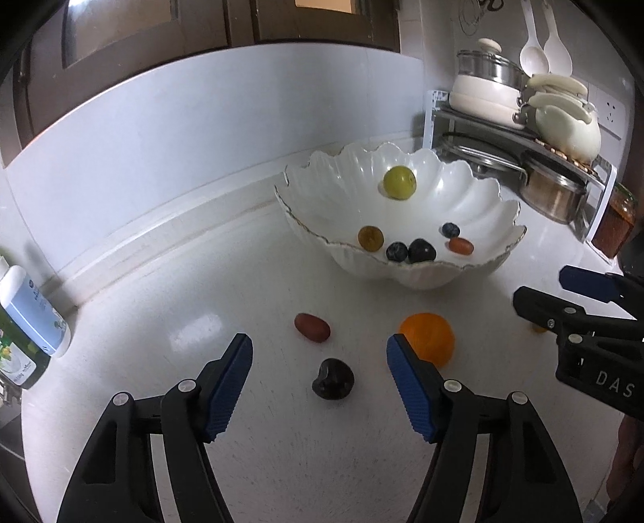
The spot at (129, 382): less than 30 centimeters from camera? yes
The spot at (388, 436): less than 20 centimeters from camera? yes
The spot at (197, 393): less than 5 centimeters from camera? no
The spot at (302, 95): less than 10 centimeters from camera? no
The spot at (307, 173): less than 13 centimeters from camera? no
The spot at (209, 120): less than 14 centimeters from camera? no
